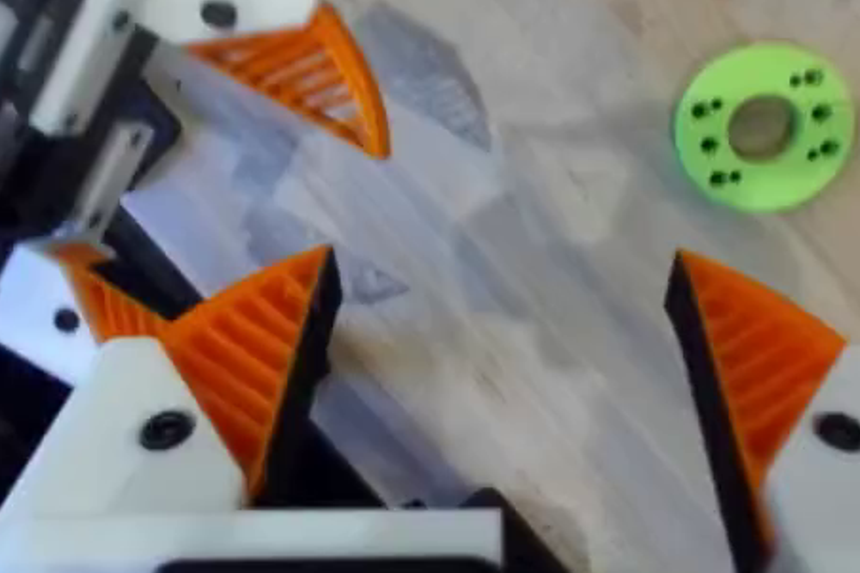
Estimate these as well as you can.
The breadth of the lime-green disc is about 88 mm.
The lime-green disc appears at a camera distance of 356 mm.
